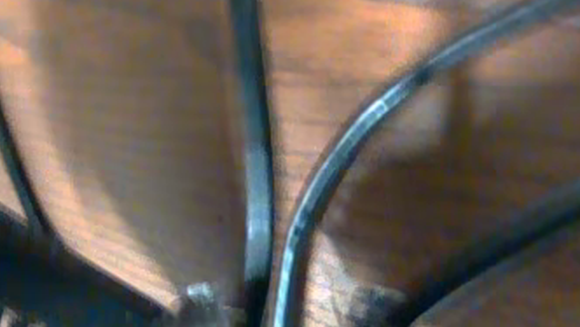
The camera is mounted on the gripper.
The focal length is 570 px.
[request] camera to the surface at (502, 49) distance pls
I need it in metres.
[reply] 0.093
[request] Could you tell me how far apart the surface at (44, 4) and the surface at (168, 161) really are in metres?
[reply] 0.078
[request] Of the surface at (484, 154) and the surface at (168, 161), which lies nearer to the camera?
[reply] surface at (484, 154)
[request] The surface at (44, 4): less than 0.3 metres from camera? Reply YES or NO.
[reply] YES
[request] Tell me if the surface at (163, 114) is nearer to the camera than 0.3 metres. Reply YES or NO.
[reply] YES
